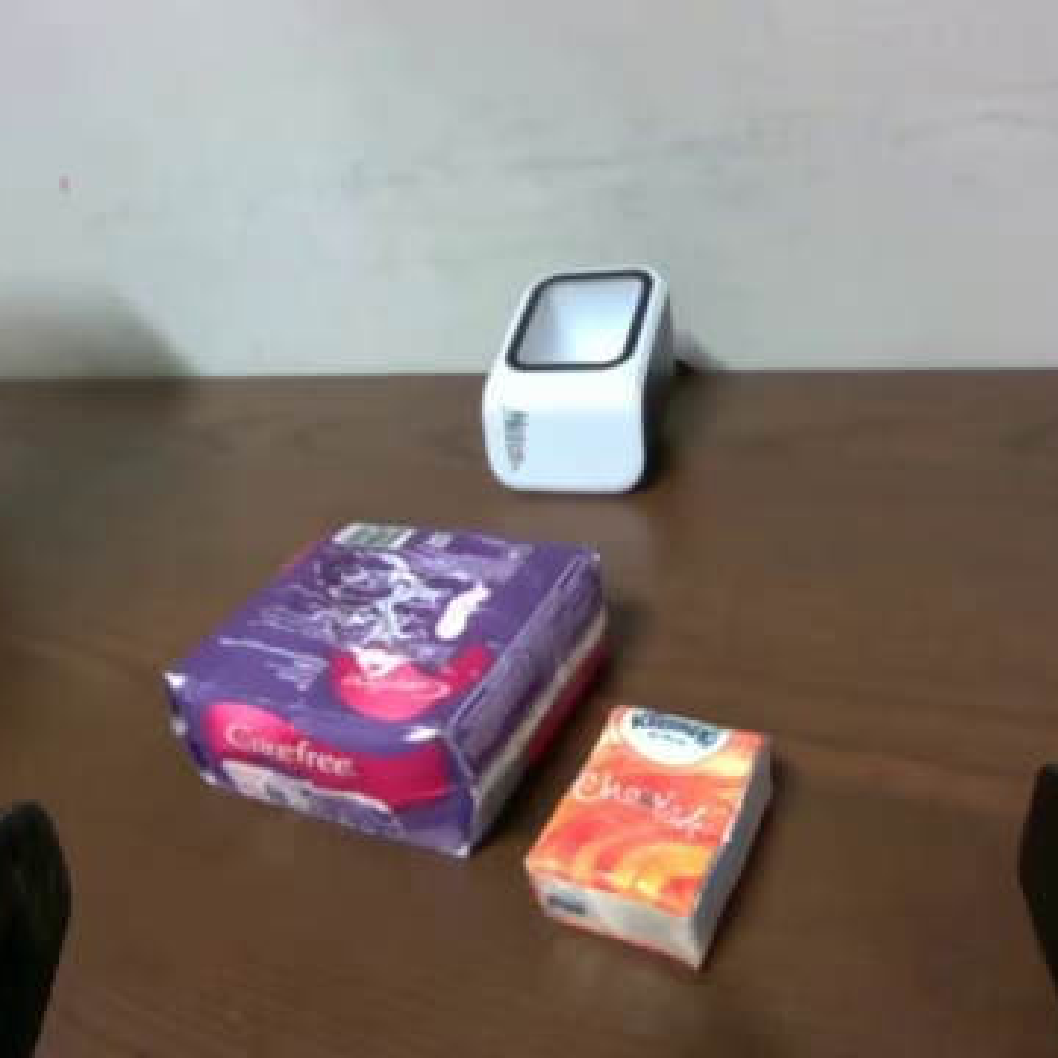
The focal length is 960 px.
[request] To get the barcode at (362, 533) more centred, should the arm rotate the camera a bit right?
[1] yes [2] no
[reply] [2] no
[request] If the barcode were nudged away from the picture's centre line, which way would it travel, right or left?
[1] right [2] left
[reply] [2] left
